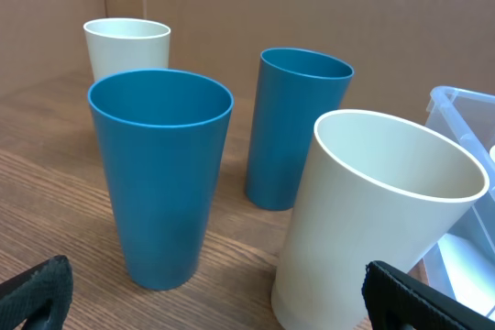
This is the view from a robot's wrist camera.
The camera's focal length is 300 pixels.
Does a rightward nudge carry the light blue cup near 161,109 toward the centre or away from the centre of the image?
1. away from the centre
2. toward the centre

2

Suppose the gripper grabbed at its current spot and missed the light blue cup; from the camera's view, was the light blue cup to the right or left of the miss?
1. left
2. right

1

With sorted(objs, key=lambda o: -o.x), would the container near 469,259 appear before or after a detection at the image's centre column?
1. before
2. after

1

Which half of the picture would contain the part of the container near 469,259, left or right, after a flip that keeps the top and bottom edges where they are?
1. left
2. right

1

